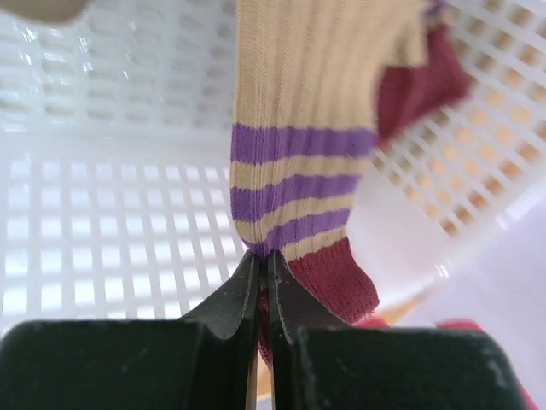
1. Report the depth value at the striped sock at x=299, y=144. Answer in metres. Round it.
~0.13 metres
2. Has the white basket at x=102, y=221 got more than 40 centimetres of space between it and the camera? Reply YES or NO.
NO
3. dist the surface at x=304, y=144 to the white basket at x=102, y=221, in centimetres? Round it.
~13 centimetres
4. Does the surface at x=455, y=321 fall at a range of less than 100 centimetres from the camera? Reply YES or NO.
YES
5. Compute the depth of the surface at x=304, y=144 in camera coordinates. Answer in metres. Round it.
~0.14 metres
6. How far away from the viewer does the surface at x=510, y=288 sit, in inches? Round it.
~19 inches
